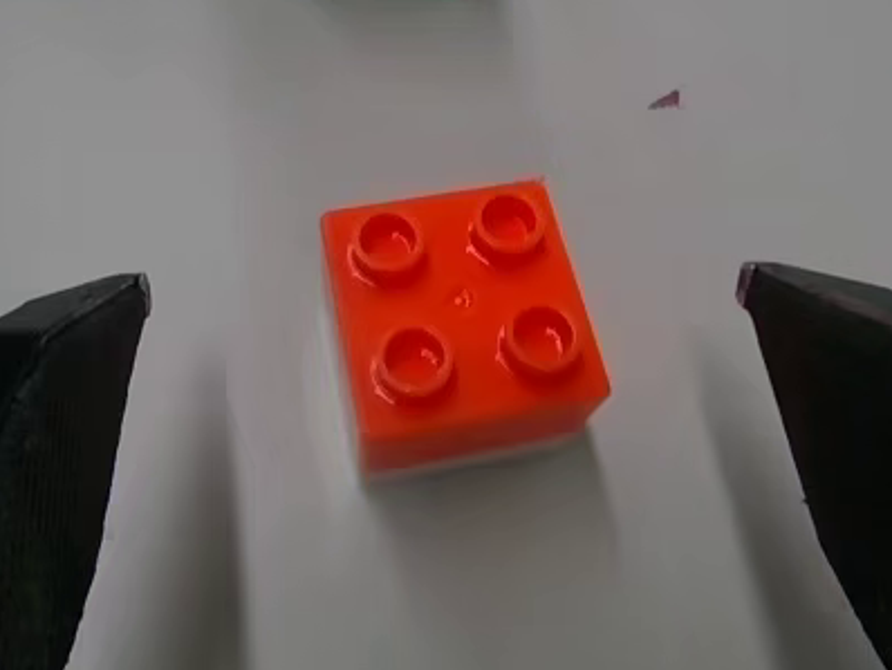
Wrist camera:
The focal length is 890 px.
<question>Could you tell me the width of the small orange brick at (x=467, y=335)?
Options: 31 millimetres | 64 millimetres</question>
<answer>31 millimetres</answer>
